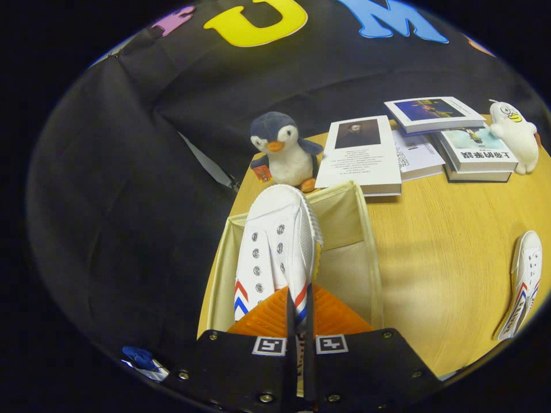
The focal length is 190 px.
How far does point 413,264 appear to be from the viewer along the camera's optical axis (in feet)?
0.770

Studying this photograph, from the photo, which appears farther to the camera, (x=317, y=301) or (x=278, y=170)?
(x=278, y=170)

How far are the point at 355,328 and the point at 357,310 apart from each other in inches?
8.83

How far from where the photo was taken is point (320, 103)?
57.5cm

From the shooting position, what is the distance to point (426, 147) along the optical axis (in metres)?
0.306

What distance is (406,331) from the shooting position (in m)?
0.174

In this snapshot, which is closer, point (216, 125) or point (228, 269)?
point (228, 269)

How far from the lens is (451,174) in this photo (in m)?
0.247

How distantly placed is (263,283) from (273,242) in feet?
0.130

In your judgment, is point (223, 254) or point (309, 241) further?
point (223, 254)

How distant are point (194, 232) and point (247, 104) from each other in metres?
0.703

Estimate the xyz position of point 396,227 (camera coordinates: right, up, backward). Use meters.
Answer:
(0.219, -0.043, -0.290)

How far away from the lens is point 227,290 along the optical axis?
0.232m

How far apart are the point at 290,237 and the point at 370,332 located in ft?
0.308

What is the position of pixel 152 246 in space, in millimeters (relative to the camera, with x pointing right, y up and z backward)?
(-549, -189, -684)

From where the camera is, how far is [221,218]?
101.0 cm

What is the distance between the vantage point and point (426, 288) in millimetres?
197

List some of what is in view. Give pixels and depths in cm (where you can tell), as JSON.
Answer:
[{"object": "storage box", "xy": [366, 252]}, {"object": "white book", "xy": [362, 154], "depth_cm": 35.1}, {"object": "plush penguin", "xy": [282, 151], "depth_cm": 39.5}, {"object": "round wooden tabletop", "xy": [443, 258], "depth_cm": 20.5}, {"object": "white canvas shoe", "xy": [276, 246], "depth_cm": 14.7}, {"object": "white plush toy", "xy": [515, 137]}]
